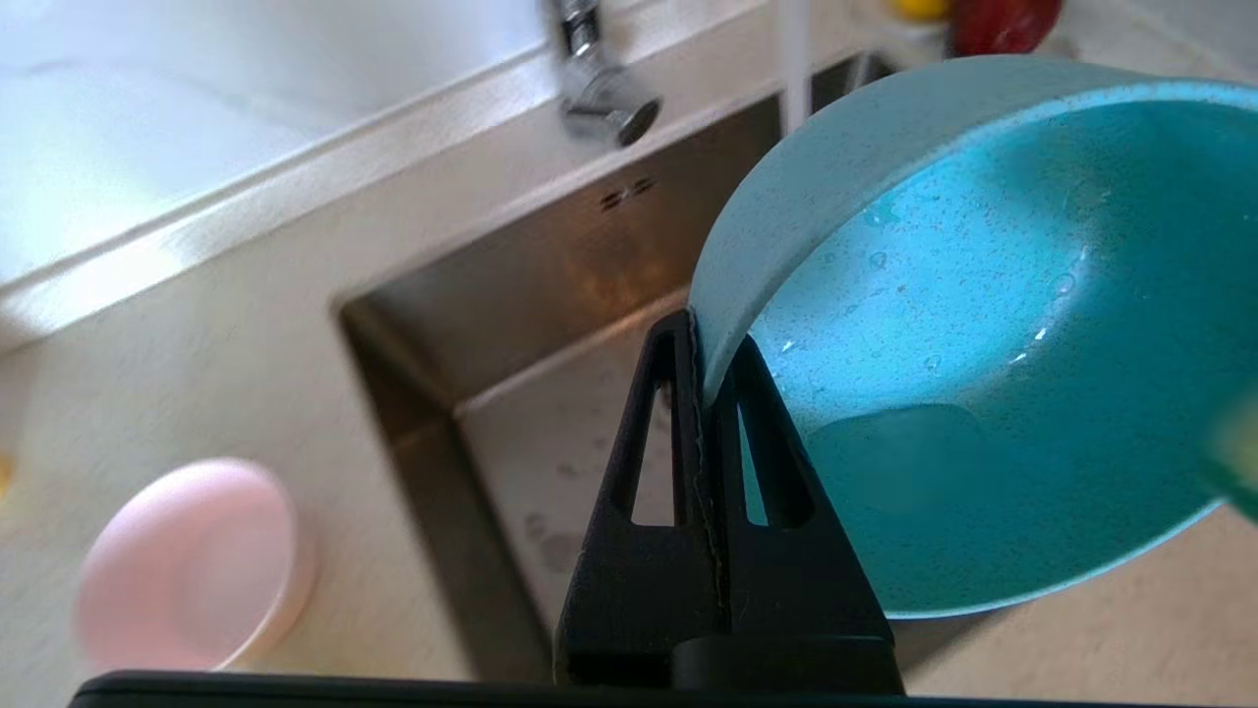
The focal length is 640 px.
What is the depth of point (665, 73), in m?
0.518
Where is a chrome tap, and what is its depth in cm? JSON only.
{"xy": [609, 106], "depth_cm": 42.2}
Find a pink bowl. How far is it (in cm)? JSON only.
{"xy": [199, 566], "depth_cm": 38.3}
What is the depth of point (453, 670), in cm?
34.8
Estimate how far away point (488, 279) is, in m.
0.525
